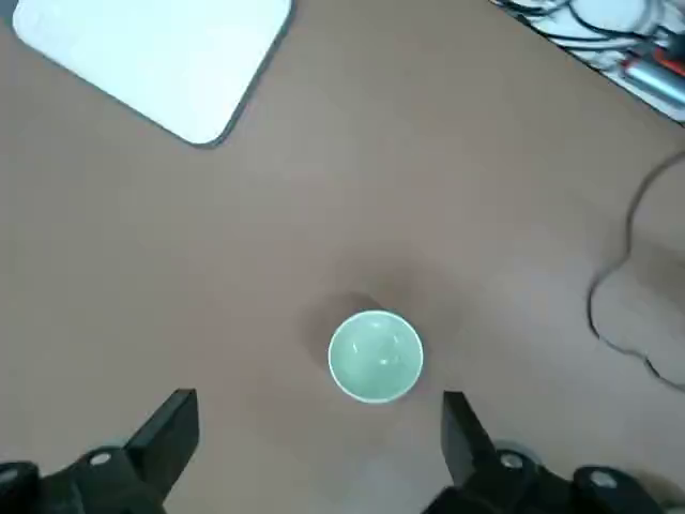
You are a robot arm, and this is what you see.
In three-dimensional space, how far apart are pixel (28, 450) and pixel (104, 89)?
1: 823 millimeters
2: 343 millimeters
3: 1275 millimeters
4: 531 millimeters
4

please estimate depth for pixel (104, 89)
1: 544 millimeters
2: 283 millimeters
1

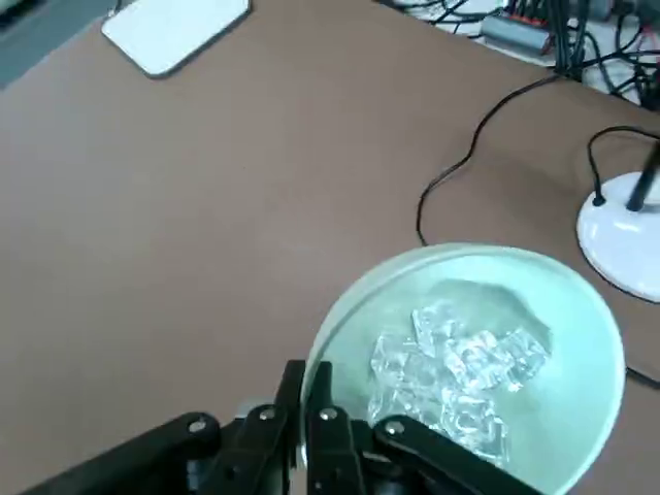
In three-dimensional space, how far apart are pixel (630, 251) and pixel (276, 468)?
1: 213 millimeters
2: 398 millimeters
2

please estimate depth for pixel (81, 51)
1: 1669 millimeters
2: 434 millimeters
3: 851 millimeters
3

